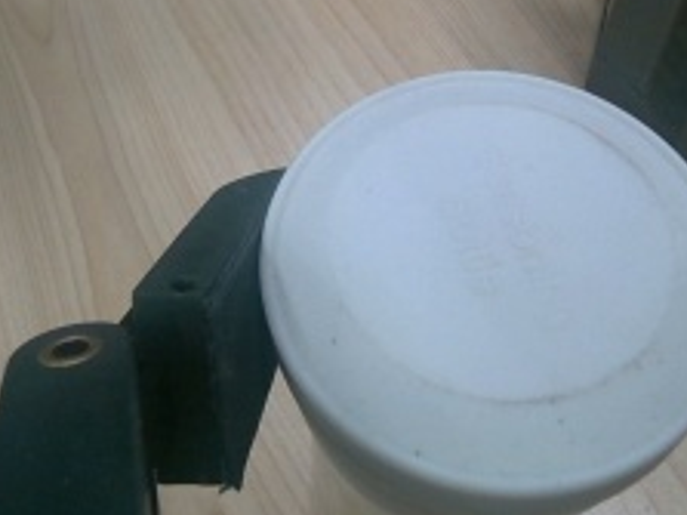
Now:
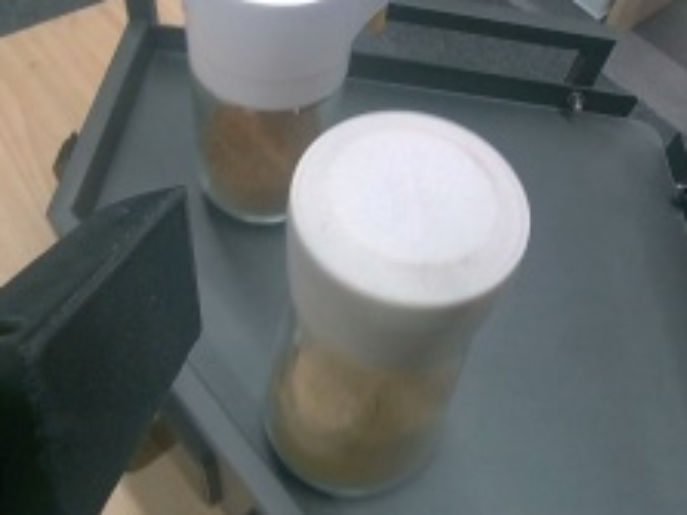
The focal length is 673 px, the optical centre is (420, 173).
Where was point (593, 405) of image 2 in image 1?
out of view
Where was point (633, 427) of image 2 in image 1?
out of view
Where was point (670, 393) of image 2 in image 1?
out of view
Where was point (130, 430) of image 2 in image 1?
on the gripper
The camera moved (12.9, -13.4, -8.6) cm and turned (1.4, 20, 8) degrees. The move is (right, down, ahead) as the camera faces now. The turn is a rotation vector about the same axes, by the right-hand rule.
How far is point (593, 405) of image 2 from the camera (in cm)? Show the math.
Same point in image 1: out of view, so can't triangulate
Depth ≈ 29.1 cm
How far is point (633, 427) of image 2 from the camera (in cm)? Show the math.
Same point in image 1: out of view, so can't triangulate
Depth ≈ 28.7 cm
